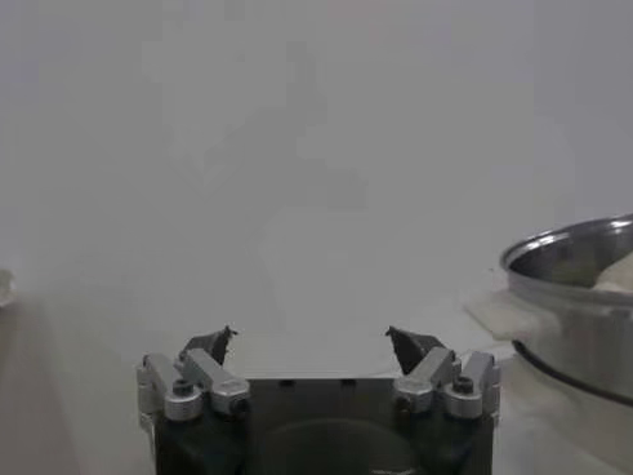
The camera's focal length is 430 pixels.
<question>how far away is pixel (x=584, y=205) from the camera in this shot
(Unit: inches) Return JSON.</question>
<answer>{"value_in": 28.9}</answer>
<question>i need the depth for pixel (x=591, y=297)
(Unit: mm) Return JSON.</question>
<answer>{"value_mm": 279}</answer>
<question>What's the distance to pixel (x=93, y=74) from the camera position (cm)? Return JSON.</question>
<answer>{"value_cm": 61.0}</answer>
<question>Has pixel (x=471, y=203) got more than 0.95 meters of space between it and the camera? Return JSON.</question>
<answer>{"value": false}</answer>
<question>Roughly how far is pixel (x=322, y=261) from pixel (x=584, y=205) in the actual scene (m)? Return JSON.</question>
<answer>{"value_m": 0.449}</answer>
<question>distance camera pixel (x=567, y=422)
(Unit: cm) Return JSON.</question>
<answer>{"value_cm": 32.0}</answer>
